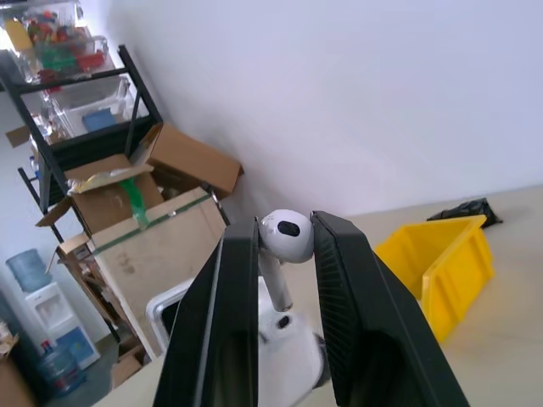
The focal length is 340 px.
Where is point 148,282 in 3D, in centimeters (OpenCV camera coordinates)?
(-35.1, 23.5, 99.4)

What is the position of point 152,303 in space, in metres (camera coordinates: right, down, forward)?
(-0.071, 0.062, 0.207)

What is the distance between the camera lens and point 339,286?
68 millimetres

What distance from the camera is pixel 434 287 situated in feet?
1.14

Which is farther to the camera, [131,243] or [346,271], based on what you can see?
[131,243]

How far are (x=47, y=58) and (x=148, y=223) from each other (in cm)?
83.2

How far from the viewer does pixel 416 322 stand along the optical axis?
61 mm

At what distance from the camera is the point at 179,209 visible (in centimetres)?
106.0

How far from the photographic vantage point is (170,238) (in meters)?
1.04

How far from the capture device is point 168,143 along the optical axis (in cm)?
106.4

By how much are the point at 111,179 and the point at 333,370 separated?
98.2 cm

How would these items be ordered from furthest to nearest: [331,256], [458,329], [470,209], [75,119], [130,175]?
[75,119]
[130,175]
[470,209]
[458,329]
[331,256]

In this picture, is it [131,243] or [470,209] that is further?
[131,243]

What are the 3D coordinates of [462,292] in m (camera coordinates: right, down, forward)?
(0.220, 0.100, 0.374)

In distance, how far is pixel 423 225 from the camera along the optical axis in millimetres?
474

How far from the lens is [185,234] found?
3.481ft

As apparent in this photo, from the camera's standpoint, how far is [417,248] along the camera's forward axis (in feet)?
1.64

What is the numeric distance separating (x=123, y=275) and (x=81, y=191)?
0.26m

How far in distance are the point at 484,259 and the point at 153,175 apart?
0.96m

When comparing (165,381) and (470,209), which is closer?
(165,381)

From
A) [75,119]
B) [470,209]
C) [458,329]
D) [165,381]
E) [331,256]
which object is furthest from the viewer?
[75,119]

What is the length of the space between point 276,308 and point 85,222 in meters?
0.98

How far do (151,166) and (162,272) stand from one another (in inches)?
12.61
